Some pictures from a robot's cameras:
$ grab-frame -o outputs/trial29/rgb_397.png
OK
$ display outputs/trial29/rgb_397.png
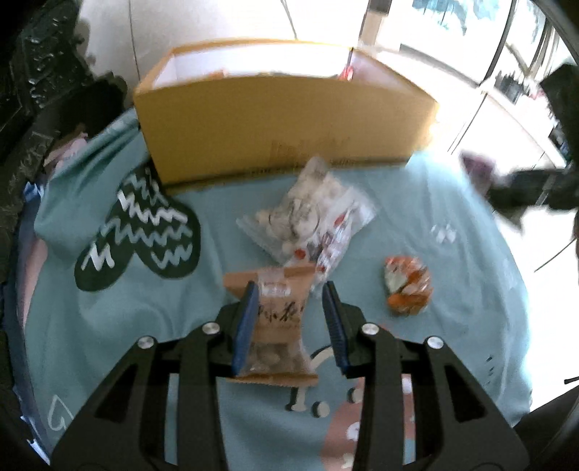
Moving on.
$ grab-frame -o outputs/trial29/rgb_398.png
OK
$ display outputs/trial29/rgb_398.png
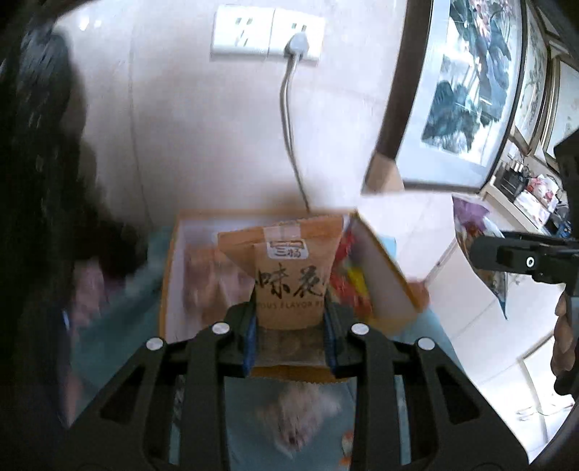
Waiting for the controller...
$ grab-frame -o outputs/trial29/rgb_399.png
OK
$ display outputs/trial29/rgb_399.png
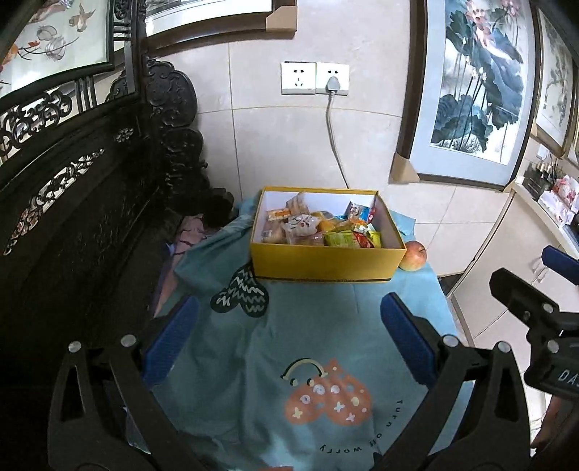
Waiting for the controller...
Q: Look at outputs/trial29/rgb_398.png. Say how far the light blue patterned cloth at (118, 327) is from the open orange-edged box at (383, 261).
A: Roughly 44.6 centimetres.
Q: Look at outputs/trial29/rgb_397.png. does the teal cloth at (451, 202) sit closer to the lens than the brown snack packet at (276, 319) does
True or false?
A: False.
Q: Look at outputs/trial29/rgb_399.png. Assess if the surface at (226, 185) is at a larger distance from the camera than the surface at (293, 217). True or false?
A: True.
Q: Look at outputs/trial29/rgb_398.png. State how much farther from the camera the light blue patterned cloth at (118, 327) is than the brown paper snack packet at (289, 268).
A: Roughly 15.2 centimetres.
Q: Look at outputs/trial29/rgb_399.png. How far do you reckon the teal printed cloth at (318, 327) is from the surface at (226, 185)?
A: Roughly 47.4 centimetres.
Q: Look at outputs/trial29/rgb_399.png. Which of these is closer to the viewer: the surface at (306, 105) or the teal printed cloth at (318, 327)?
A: The teal printed cloth at (318, 327).
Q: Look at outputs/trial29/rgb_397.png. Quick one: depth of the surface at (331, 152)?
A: Roughly 23.2 centimetres.
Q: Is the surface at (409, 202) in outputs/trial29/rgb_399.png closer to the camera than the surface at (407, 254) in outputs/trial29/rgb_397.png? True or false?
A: False.
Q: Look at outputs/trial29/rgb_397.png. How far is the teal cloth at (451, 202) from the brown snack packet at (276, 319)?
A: Roughly 28.9 centimetres.
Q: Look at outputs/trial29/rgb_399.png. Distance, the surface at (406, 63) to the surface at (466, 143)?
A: Roughly 33.4 centimetres.
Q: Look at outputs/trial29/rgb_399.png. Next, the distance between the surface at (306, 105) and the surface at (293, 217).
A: Roughly 29.0 centimetres.
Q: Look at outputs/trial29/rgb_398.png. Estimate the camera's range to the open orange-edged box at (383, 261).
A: Roughly 33.8 centimetres.
